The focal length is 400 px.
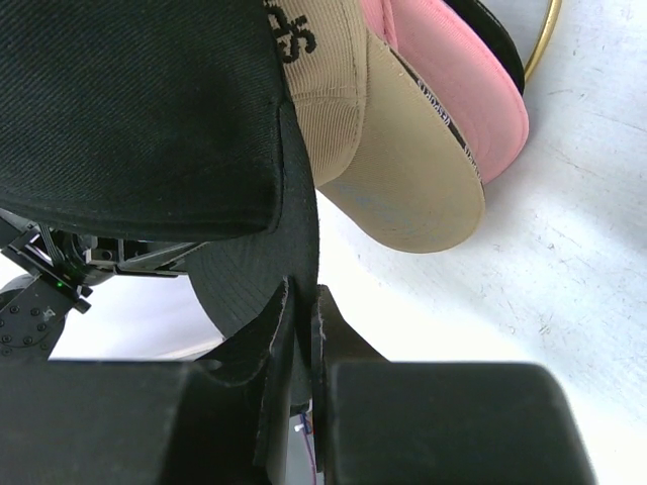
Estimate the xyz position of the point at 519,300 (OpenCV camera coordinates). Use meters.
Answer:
(0.106, 0.028, 0.214)

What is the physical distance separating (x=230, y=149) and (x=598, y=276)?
0.166 metres

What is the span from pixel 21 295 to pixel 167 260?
14.0cm

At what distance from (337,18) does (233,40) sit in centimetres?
3.1

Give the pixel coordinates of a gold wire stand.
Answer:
[546, 38]

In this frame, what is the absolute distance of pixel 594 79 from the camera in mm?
162

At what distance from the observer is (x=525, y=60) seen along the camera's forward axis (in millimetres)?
185

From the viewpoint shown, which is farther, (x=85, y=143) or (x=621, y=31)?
(x=621, y=31)

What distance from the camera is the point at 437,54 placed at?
5.55 inches

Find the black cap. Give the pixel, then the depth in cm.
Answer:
(132, 112), 10.7 cm

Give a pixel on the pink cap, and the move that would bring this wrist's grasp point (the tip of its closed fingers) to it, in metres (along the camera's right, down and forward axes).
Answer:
(460,91), offset (0.059, -0.077, 0.002)

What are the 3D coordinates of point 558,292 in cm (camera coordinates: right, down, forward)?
(11.6, 2.2, 19.3)

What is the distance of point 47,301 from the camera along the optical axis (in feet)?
1.050

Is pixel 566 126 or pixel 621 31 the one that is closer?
pixel 621 31

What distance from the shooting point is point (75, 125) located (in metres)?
0.101

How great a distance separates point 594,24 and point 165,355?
0.809 m

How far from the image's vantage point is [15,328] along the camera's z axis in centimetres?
31.1

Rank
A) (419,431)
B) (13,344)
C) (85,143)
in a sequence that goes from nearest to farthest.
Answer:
1. (419,431)
2. (85,143)
3. (13,344)

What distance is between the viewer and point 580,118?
16.9cm

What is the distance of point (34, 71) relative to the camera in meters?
0.088
